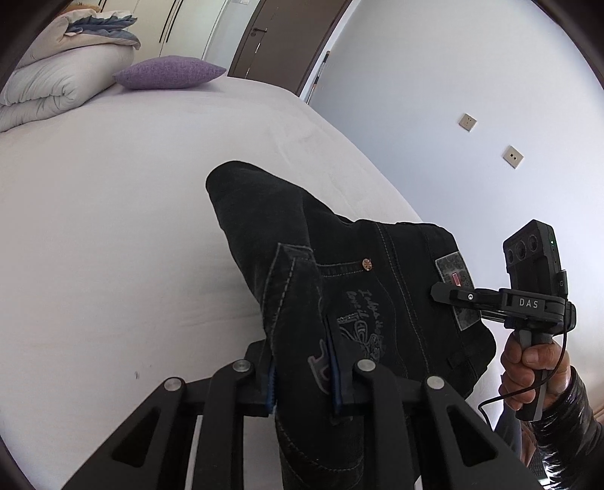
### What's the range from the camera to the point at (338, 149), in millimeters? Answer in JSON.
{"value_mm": 580}

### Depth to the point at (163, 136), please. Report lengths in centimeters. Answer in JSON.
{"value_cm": 35.4}

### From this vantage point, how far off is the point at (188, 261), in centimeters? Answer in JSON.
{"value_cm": 22.7}

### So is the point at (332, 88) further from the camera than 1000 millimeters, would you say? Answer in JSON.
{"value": true}

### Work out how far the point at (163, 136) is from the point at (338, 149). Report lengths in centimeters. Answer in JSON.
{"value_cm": 44.4}

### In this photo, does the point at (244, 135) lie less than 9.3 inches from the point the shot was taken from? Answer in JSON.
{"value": false}

